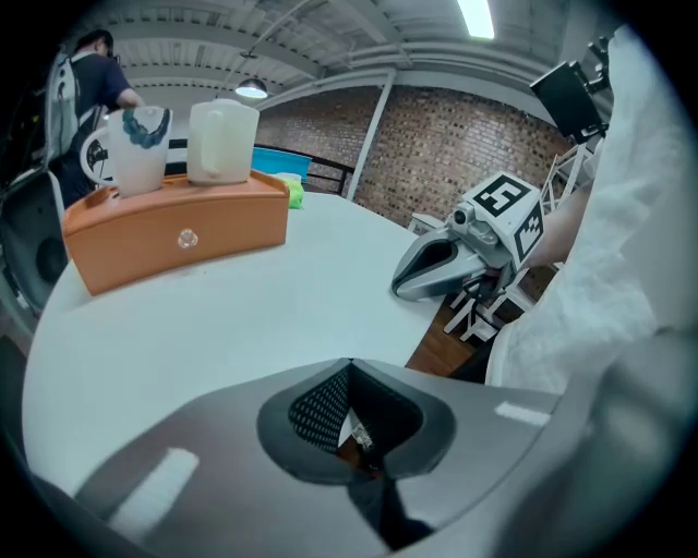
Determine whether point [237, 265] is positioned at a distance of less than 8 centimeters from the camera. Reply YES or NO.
NO
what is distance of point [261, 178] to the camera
21.9 centimeters
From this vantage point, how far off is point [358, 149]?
214.1 centimeters
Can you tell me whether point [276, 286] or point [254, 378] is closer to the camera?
point [254, 378]
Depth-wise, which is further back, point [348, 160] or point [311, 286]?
point [348, 160]
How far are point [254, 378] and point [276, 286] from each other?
9.1 centimeters
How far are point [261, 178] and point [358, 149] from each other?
263.6 centimeters
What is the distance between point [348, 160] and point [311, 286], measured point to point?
281.8 centimeters
